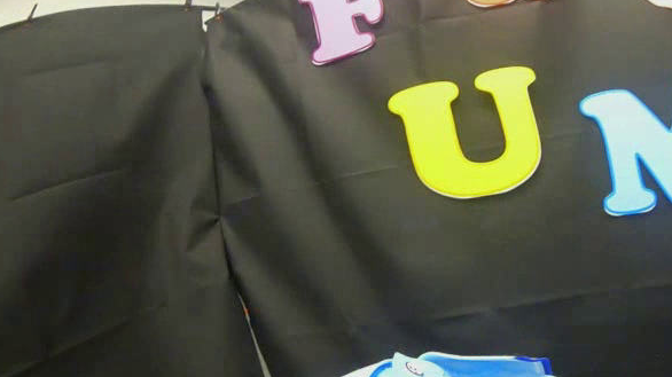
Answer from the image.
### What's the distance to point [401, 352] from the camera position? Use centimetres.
From the viewpoint of this photo, point [401, 352] is 79.0 cm away.

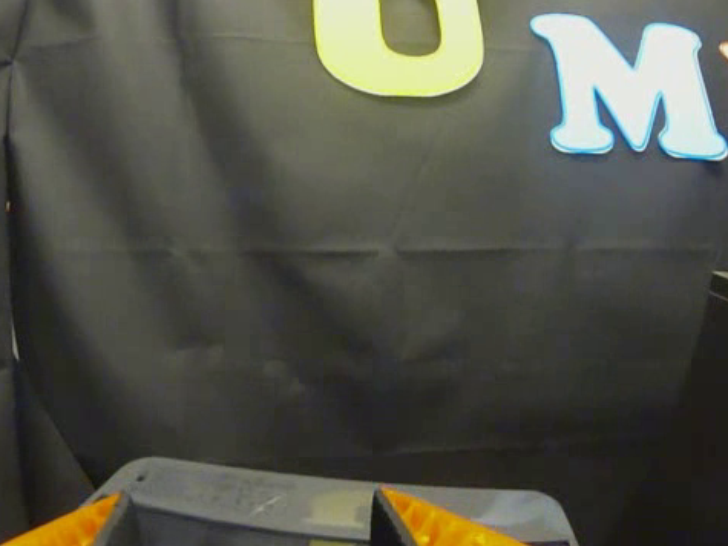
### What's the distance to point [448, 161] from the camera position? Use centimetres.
From the viewpoint of this photo, point [448, 161] is 78.2 cm away.

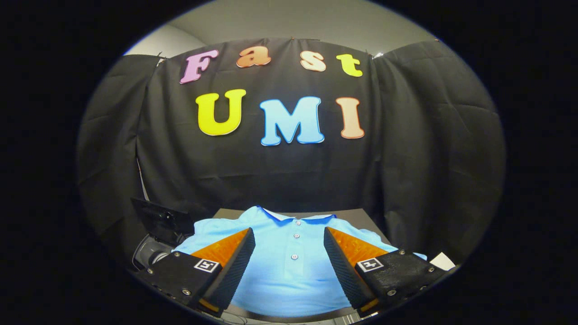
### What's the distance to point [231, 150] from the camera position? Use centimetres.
From the viewpoint of this photo, point [231, 150] is 80.2 cm away.

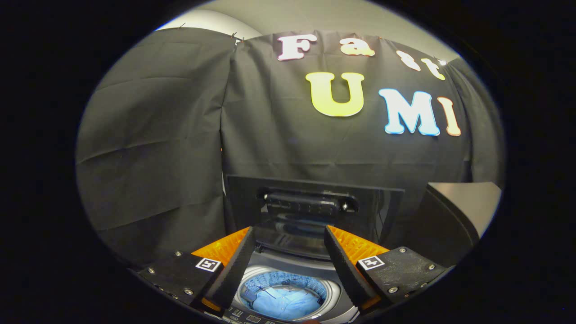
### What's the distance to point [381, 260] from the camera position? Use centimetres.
From the viewpoint of this photo, point [381, 260] is 6.1 cm away.

